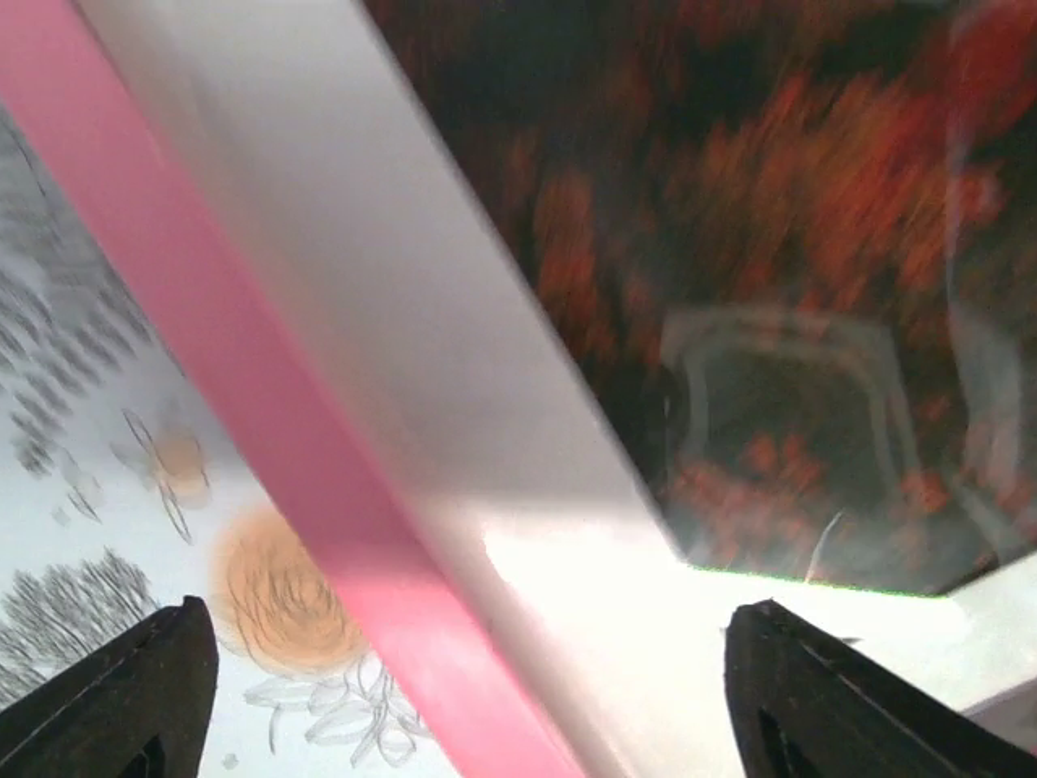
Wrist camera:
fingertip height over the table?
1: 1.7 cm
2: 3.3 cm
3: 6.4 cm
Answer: 3: 6.4 cm
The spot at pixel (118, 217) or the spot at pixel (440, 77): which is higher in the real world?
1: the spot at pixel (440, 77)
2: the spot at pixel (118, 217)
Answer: 2: the spot at pixel (118, 217)
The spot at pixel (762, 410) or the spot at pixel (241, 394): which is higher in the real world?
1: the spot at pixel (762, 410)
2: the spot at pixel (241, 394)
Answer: 2: the spot at pixel (241, 394)
